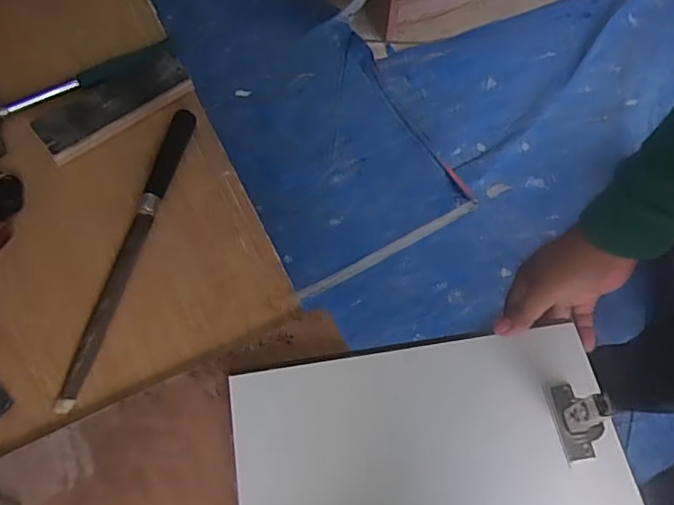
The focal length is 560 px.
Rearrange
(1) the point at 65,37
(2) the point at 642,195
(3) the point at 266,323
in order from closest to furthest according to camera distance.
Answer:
(2) the point at 642,195
(3) the point at 266,323
(1) the point at 65,37

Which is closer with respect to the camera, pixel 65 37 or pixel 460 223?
pixel 65 37

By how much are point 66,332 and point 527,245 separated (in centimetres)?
103.6

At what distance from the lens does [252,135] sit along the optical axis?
1401 mm

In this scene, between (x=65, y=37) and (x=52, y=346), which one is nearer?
(x=52, y=346)

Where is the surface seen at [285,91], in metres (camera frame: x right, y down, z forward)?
(-0.134, -0.422, 1.473)

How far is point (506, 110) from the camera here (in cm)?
146.0

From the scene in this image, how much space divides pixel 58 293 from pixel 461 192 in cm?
100.6

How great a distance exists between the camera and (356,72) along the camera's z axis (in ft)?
4.995

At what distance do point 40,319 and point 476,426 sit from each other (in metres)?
0.411

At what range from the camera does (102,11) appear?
2.348 feet

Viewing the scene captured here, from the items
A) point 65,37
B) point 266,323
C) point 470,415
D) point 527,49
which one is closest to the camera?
point 470,415

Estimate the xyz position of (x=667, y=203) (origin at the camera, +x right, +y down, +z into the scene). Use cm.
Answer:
(25.0, -3.7, 42.5)

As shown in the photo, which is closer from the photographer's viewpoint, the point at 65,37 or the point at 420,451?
the point at 420,451

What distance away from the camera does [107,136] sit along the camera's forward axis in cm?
61.7

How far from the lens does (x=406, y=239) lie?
4.233ft

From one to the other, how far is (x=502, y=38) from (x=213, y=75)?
808 mm

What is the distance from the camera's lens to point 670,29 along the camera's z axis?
1.593m

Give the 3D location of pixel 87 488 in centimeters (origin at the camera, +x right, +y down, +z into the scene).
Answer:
(-20.3, 19.3, 45.9)

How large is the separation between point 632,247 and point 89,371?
1.584 ft

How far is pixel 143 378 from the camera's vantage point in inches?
20.17

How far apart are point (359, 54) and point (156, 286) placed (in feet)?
3.878

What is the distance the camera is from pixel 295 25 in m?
1.603
